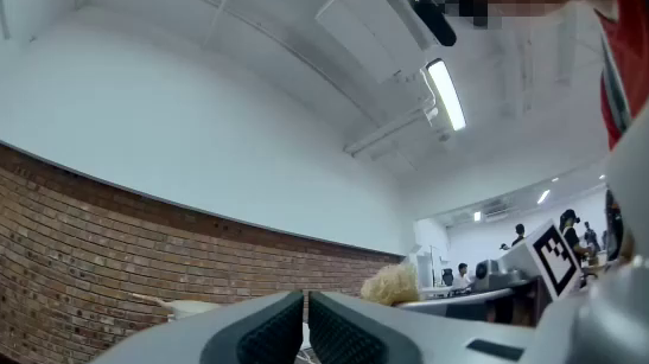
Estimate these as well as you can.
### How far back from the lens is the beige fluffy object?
124 millimetres

